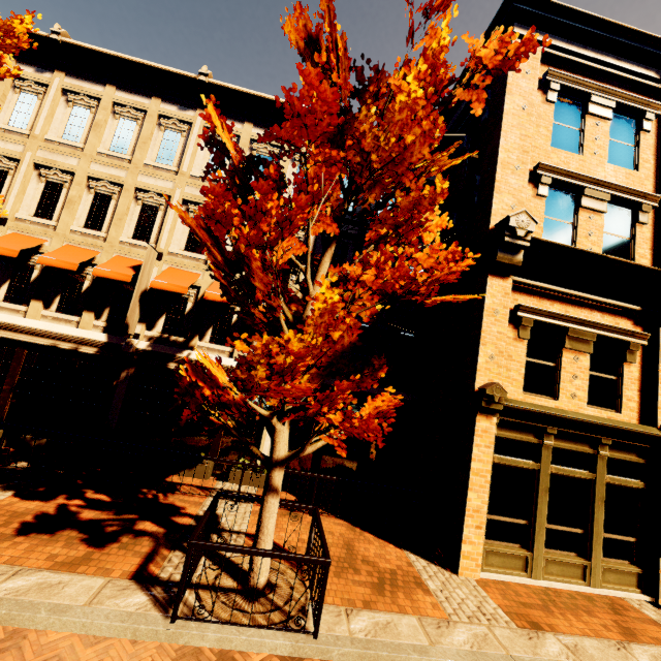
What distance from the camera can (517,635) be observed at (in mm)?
5570

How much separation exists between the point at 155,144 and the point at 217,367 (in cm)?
1159

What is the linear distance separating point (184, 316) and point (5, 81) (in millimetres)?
10359

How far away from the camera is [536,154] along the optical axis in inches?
364

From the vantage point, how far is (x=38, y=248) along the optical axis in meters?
10.9

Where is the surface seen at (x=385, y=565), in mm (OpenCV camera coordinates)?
(1183, 5032, 7078)

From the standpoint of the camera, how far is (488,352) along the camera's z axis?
317 inches

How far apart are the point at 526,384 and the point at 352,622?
6.54 metres

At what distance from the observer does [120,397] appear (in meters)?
10.7

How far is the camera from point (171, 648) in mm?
4230

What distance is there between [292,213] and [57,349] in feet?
35.6

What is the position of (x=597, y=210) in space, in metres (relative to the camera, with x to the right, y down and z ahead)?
(7.41, -3.34, 9.17)

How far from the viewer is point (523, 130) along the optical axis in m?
8.98

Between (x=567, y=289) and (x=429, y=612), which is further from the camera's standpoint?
(x=567, y=289)

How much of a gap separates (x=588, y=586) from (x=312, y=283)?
9479mm

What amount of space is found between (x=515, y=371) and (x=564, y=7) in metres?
10.3

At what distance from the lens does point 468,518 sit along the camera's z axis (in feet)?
24.2

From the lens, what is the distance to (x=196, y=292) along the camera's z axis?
38.0 ft

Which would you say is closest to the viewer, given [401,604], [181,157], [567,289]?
[401,604]

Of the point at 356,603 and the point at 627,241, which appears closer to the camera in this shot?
the point at 356,603

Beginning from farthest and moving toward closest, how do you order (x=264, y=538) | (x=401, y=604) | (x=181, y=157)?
(x=181, y=157) → (x=401, y=604) → (x=264, y=538)

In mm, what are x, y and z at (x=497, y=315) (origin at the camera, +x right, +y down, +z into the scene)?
(4152, -373, 8227)

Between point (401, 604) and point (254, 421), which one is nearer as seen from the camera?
point (401, 604)
